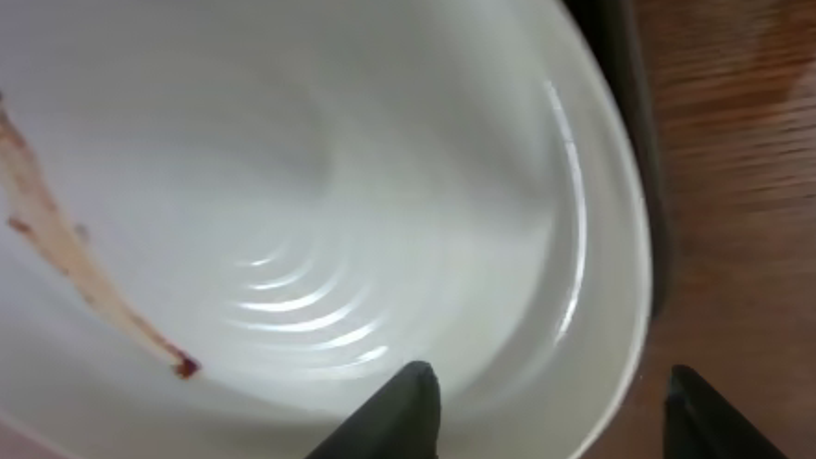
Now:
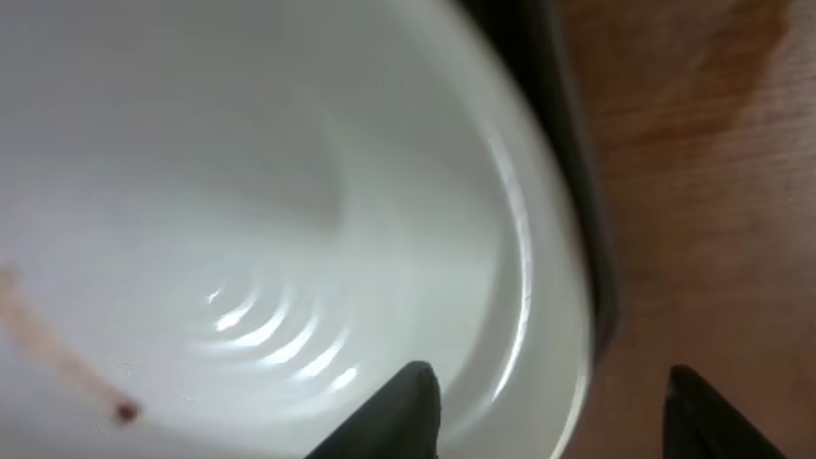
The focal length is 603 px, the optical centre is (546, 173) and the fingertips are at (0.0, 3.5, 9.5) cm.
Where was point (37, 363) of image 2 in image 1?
[108, 318]
